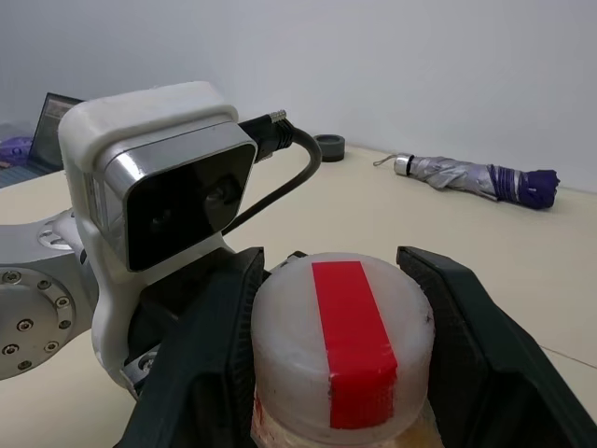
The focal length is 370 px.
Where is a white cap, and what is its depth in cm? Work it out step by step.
Pixel: (342, 330)
Endpoints: (253, 345), (431, 352)
Span in the image = sqrt((431 - 253)^2 + (352 - 345)^2) = 178 px
Actual span ≈ 3.5 cm
Distance = focal length * actual span / span in the image = 370 * 3.5 / 178 = 7.3 cm
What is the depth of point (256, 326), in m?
0.075
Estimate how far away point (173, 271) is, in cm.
14.5
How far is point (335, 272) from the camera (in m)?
0.086
